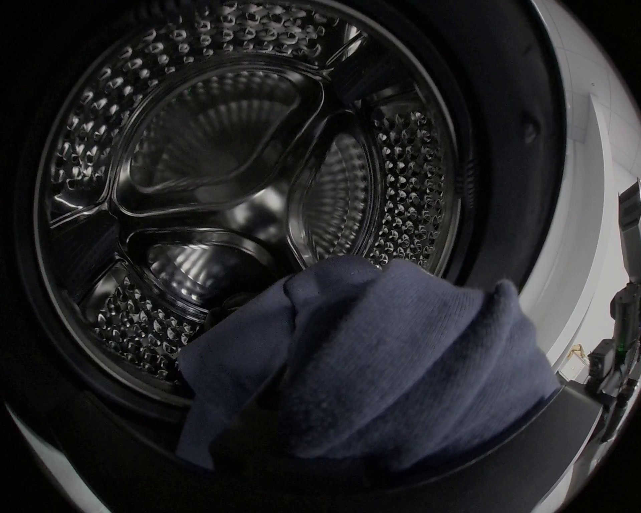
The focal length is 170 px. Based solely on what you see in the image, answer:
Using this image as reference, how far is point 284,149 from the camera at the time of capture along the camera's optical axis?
0.768 feet

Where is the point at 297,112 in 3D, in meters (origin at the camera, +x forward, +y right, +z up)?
(0.227, -0.038, 0.231)

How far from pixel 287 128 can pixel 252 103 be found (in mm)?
69

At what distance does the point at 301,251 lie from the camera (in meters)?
0.311

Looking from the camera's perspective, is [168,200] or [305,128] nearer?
[168,200]

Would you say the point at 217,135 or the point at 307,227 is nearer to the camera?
the point at 217,135

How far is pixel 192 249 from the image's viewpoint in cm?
24.9

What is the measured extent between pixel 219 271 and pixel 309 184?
0.731 feet

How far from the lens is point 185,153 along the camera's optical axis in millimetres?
188

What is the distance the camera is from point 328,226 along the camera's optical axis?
348 mm

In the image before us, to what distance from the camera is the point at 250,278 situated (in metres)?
0.310

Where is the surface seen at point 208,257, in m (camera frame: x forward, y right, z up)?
(0.267, -0.194, -0.002)

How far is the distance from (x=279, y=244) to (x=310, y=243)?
62 mm

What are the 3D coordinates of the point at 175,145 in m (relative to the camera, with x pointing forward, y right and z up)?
(0.178, -0.212, 0.162)

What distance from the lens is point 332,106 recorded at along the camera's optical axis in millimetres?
239

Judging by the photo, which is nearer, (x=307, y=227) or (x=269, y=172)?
(x=269, y=172)

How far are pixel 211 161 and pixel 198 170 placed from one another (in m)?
0.022

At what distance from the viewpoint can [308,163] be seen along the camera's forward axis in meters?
0.261

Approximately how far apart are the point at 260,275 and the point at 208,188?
0.174 metres

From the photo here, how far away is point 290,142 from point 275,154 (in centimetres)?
3.2

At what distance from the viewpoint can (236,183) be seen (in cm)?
22.3
